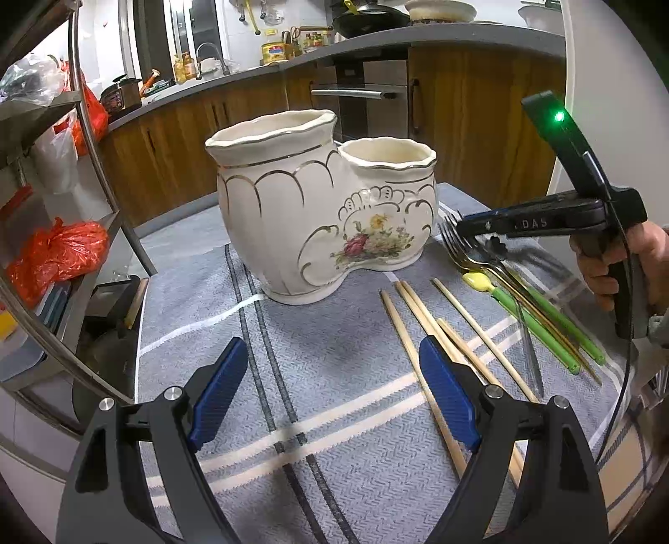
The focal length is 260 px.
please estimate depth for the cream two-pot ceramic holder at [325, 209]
5.8 in
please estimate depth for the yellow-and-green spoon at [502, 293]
7.3 in
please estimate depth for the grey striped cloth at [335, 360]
6.6 in
